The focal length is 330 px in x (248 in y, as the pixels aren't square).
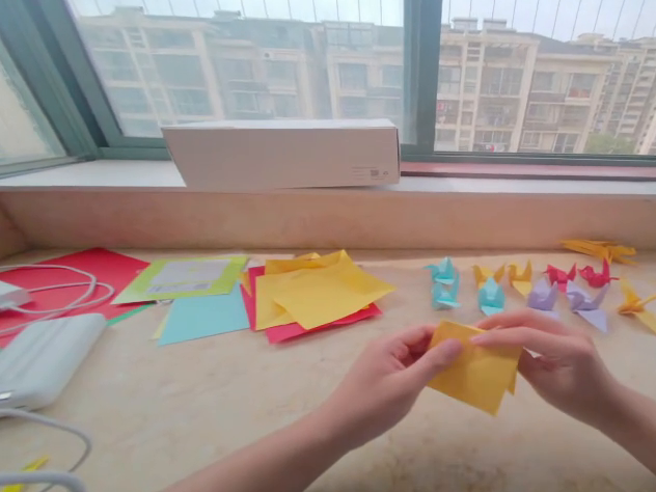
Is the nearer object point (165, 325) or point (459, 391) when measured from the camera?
point (459, 391)

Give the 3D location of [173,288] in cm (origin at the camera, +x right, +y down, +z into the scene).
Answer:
(-21.8, 8.4, 60.8)

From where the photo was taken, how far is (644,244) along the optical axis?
542mm

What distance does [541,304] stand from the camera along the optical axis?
40.5 cm

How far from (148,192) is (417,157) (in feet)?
1.795

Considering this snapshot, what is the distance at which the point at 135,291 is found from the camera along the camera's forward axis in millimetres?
615

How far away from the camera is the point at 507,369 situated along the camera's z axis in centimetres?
23.4

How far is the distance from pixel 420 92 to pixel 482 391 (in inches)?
30.17

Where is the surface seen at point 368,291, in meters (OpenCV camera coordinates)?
(0.064, 0.091, 0.498)

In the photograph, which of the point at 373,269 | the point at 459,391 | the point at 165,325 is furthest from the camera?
the point at 373,269

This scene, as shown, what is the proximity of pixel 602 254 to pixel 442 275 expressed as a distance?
1.145ft

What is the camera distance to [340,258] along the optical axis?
59.6cm

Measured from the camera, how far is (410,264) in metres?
0.600

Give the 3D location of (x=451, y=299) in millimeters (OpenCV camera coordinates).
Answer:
(176, 103, 446)

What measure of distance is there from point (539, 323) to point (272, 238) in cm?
55.8

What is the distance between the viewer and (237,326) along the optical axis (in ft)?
1.602

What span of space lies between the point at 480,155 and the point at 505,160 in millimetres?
69

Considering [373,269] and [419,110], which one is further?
[419,110]

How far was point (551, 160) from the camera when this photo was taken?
708 mm

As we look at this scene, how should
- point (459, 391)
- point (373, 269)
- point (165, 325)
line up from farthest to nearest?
point (373, 269) > point (165, 325) > point (459, 391)

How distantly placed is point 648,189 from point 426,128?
520mm

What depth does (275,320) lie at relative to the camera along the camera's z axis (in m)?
0.476
